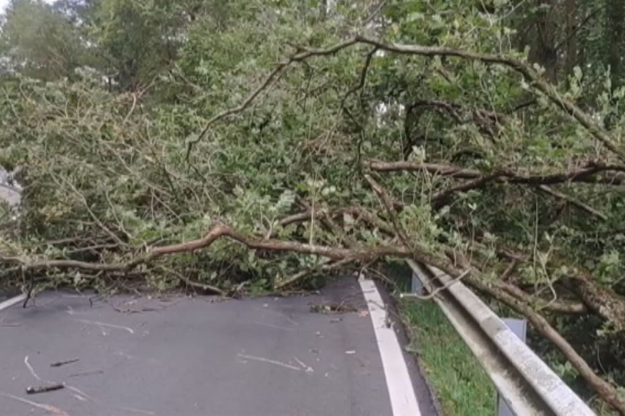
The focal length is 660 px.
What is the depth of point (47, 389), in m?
4.168
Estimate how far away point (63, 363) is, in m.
4.707
